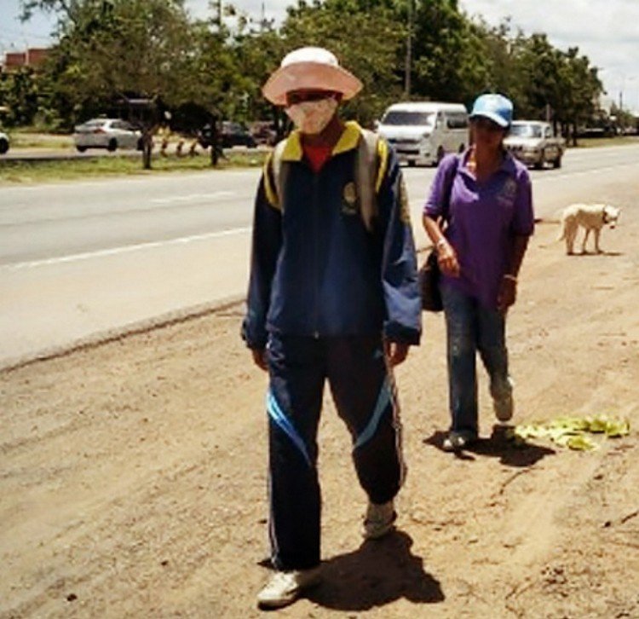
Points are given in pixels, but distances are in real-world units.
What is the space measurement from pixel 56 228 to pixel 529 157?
23645 mm

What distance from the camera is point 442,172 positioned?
518cm

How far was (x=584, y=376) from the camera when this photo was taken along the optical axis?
22.7ft

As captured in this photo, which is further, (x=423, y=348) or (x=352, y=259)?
(x=423, y=348)

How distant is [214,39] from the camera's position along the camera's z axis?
3547 centimetres

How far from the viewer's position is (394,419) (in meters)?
3.92

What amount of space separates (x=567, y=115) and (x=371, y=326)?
259 feet

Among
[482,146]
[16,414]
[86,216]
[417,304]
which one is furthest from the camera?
[86,216]

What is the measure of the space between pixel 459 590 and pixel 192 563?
1.00m

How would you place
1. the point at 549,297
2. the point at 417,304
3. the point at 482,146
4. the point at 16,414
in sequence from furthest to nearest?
the point at 549,297
the point at 16,414
the point at 482,146
the point at 417,304

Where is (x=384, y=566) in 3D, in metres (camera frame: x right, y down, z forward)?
(0.25, 0.97, 4.01)

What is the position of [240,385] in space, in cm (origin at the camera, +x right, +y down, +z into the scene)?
(-49, 48, 664)

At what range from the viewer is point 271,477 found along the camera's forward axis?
3.83 meters

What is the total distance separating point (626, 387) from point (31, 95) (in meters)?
63.0

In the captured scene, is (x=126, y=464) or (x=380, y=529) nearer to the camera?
(x=380, y=529)

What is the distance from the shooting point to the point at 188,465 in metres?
5.12

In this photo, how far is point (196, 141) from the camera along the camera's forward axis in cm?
4278

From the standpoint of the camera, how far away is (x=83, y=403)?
6.22 m

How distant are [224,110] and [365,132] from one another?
109 feet

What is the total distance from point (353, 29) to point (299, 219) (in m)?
44.8

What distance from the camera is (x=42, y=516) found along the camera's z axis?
4.52 m

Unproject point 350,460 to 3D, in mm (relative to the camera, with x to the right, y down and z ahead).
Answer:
(150, 732, 5156)

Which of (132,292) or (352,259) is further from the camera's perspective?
(132,292)
